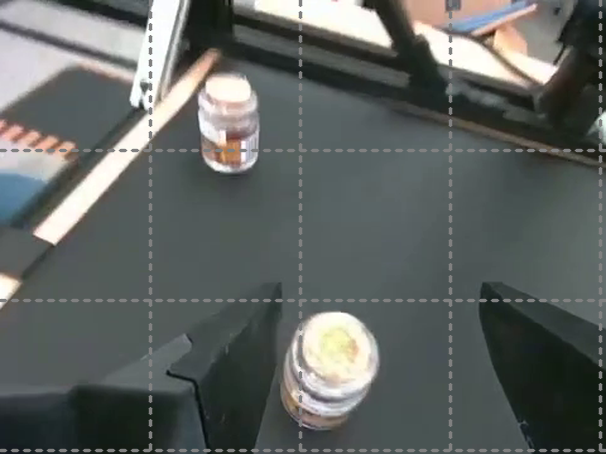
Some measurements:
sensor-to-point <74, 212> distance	0.27 m
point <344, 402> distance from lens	0.18 m
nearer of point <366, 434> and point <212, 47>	point <366, 434>
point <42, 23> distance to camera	1.93 m
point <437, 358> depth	0.23 m
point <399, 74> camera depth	0.40 m
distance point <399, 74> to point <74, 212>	0.31 m
